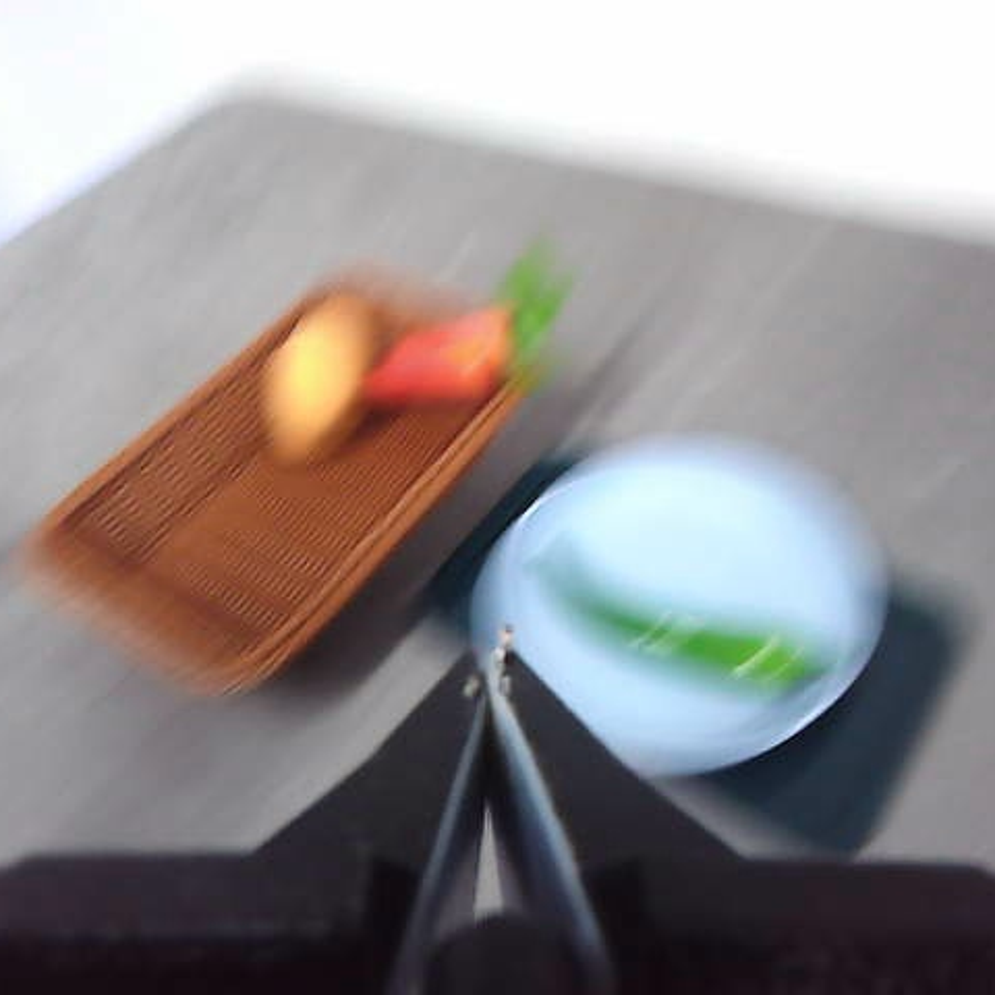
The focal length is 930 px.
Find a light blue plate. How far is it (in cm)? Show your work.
Position in the image: (709, 527)
Opposite edges: (554, 486), (828, 704)
Span in the image = √((828 - 554)² + (704 - 486)²) = 350 px
Real span ≈ 19.4 cm
Depth = focal length · real span / span in the image = 930 · 19.4 / 350 = 51.5 cm
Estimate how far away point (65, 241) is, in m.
0.875
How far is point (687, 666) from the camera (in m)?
0.493
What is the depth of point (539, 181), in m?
0.837
